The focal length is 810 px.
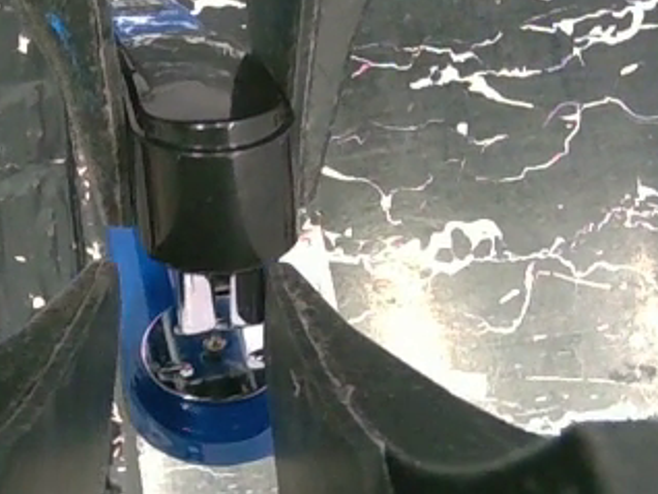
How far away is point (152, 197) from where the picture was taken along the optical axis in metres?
0.128

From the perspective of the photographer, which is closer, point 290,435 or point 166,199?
point 290,435

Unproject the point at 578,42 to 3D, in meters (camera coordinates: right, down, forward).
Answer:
(0.134, -0.112, 0.459)

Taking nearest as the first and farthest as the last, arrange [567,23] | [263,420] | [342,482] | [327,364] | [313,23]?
[342,482], [327,364], [313,23], [263,420], [567,23]

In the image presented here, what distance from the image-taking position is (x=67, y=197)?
0.432m

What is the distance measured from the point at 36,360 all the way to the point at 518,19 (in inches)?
16.34

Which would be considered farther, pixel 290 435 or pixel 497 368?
pixel 497 368

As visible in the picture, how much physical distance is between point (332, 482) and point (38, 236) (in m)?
0.388

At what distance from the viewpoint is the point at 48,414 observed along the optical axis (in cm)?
7.9

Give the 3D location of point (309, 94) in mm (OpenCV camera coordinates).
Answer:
(-3, -25, 132)

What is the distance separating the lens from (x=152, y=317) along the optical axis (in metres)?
0.160

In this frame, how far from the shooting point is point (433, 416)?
0.272 ft

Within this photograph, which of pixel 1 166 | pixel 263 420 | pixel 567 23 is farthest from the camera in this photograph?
pixel 567 23

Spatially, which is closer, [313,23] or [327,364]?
[327,364]

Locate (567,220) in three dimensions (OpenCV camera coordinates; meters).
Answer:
(0.122, -0.015, 0.445)

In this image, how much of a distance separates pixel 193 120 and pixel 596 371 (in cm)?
35.8

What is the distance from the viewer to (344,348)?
0.339ft

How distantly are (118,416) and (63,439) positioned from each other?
0.355 metres

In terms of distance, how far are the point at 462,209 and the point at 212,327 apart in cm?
31.6

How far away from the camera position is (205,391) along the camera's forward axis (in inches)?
5.87

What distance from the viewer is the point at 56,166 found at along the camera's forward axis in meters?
0.433

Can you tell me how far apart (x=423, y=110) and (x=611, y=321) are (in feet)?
0.468

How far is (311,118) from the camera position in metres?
0.137
